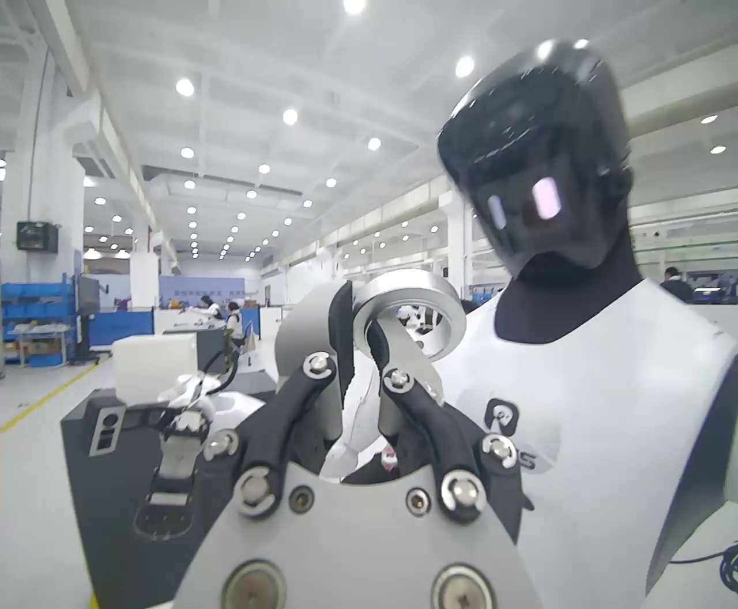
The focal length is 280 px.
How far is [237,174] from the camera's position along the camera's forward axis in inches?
244.36

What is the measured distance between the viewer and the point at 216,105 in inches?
169.44

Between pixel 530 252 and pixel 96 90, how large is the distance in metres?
6.48

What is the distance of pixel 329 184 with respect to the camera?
683.6cm

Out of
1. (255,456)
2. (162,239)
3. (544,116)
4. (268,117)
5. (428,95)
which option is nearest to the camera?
(255,456)

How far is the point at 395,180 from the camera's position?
667.2 centimetres

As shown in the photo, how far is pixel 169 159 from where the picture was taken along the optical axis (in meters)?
5.58

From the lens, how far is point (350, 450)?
0.58 meters

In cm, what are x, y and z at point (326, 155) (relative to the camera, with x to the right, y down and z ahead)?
(-68.6, -321.5, 573.2)

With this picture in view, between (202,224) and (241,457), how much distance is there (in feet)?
28.28

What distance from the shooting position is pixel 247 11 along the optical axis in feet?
9.61

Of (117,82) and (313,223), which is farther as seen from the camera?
(313,223)

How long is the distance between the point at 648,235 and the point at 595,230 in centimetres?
779.8

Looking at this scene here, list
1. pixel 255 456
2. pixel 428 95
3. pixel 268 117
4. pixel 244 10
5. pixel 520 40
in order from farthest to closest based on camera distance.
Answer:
pixel 268 117 > pixel 428 95 > pixel 520 40 > pixel 244 10 > pixel 255 456

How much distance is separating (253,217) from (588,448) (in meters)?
8.55

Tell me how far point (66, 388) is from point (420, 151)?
24.324 ft

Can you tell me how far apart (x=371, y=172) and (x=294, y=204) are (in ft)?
7.58

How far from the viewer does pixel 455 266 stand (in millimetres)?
6803

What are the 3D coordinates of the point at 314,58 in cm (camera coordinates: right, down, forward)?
(-61.2, -341.0, 359.6)

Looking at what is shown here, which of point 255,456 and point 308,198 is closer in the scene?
point 255,456

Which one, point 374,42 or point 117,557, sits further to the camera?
point 374,42

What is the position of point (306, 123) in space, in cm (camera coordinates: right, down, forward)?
(-94.2, -329.1, 481.5)

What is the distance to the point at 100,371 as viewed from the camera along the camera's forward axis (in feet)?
15.45
